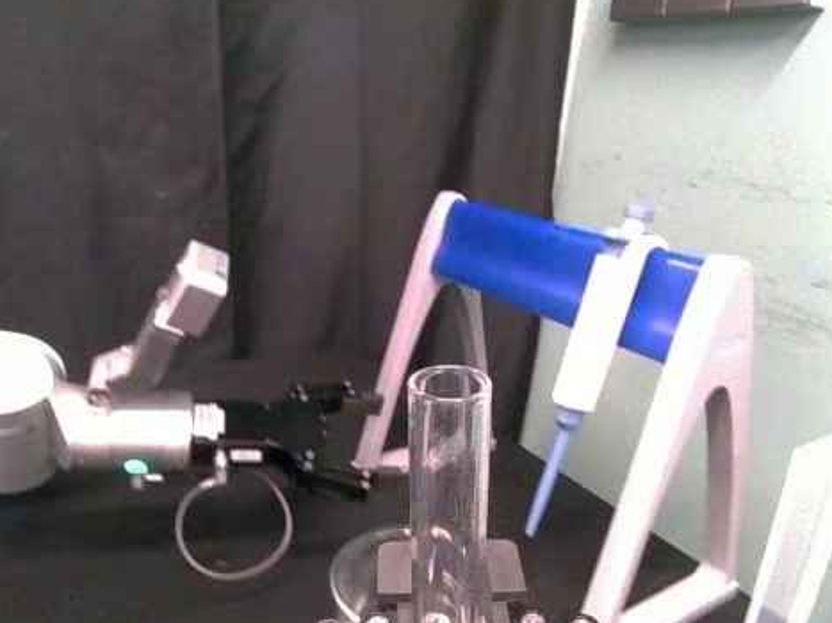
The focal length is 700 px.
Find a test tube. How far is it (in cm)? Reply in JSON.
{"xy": [455, 614], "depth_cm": 14.1}
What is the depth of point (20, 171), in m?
0.76
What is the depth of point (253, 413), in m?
0.52
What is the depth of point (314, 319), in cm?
99.4
